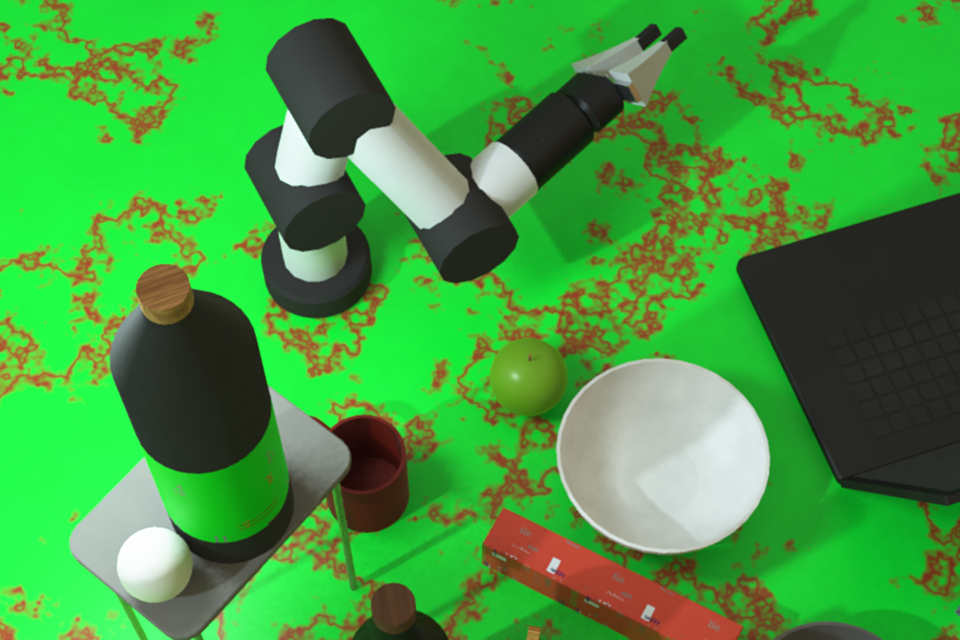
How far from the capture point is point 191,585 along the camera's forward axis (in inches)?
47.17

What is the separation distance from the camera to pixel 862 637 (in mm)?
1406

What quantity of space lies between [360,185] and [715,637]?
56.3 centimetres

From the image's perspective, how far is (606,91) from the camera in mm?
1514

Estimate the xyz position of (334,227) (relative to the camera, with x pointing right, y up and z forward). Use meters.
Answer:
(-0.126, 0.080, 1.485)

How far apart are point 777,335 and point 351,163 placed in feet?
1.456

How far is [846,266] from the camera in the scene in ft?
5.280

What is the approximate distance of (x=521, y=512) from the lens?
1502mm

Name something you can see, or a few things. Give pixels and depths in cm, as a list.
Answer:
- bowl [662,456]: 152.3 cm
- mug [370,472]: 151.6 cm

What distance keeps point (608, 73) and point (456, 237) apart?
23.5 cm

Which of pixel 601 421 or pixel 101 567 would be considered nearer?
pixel 101 567

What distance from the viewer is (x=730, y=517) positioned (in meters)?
1.469

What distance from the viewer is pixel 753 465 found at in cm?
148.4

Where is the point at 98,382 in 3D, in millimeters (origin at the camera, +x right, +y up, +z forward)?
(-346, -57, 1563)

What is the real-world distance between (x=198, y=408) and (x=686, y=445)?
63.4cm

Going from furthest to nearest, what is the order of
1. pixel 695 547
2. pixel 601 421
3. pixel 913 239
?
pixel 913 239 > pixel 601 421 > pixel 695 547

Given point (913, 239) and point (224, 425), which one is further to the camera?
point (913, 239)

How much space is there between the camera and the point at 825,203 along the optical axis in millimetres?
1658
